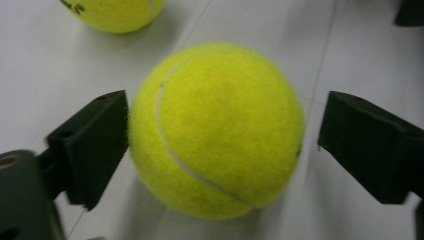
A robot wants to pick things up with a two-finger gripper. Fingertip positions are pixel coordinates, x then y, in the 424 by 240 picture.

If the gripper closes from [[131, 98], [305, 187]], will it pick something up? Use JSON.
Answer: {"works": true}

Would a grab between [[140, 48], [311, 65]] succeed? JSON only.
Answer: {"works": false, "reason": "slips"}

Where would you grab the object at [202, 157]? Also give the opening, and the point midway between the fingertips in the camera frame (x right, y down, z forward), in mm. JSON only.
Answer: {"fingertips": [[111, 123], [316, 157]], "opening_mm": 83, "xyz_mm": [0, 8, 87]}

